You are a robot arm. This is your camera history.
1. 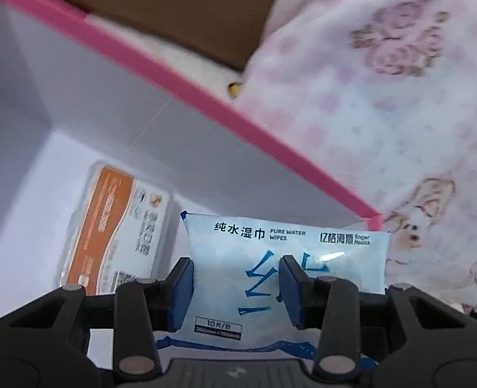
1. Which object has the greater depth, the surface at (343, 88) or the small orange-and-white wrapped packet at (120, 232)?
The surface at (343, 88) lies farther out.
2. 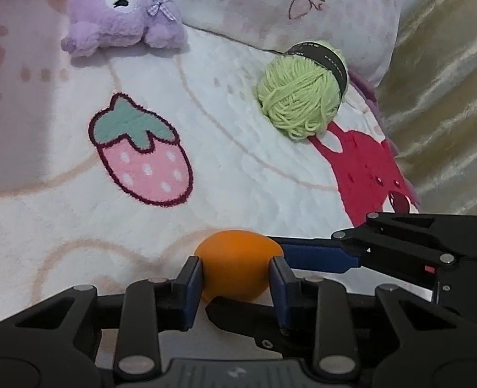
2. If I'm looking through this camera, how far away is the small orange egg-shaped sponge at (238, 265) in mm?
151 millimetres or so.
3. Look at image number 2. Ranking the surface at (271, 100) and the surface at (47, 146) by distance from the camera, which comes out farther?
The surface at (271, 100), I'd say.
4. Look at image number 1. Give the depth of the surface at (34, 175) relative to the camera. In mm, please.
I'd say 200 millimetres.
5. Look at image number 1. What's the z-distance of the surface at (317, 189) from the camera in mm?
Depth: 220 millimetres.
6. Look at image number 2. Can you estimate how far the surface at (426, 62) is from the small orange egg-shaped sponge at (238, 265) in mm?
Looks like 806 millimetres.
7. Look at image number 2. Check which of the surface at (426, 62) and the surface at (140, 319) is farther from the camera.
Farther: the surface at (426, 62)
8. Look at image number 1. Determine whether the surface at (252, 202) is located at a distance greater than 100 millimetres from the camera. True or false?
True
